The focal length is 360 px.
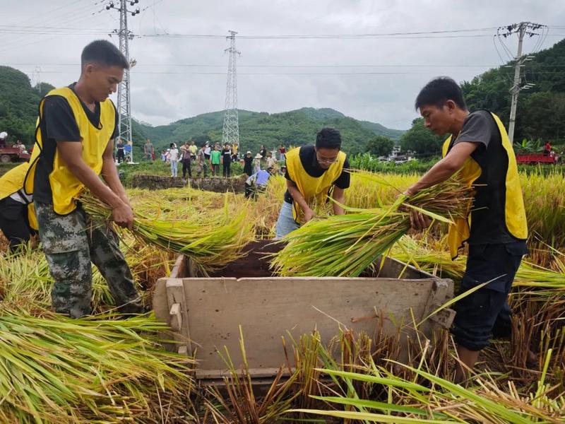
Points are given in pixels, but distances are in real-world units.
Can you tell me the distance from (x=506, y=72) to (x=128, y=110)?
4741cm

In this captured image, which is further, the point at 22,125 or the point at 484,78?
the point at 484,78

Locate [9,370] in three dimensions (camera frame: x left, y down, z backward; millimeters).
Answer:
(957, 556, -1279)

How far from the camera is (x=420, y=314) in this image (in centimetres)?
175

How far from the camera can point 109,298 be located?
2484 mm

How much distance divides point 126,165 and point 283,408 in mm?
19449

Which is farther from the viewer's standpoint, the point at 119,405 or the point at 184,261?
the point at 184,261

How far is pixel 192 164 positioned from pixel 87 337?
18.2 meters

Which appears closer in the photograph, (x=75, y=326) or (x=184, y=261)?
(x=75, y=326)

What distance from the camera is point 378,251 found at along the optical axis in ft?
6.07

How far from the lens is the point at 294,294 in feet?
5.34

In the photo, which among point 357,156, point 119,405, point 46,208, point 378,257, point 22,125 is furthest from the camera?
point 22,125

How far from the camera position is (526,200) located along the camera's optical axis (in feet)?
12.4

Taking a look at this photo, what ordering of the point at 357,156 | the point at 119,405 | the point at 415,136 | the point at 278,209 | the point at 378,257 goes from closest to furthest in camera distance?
the point at 119,405 → the point at 378,257 → the point at 278,209 → the point at 357,156 → the point at 415,136

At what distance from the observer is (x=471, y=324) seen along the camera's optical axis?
1820mm

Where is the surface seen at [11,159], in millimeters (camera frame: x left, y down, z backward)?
(14958, -2906, -20156)

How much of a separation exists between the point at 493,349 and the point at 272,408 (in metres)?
1.58

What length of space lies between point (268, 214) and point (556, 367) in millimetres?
3697

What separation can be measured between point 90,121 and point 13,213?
176 centimetres

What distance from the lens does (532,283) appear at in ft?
7.23

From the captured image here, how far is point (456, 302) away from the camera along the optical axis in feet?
6.30

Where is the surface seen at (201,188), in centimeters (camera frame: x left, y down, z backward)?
(275, -80, -1241)

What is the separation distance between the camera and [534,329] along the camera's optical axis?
91.0 inches
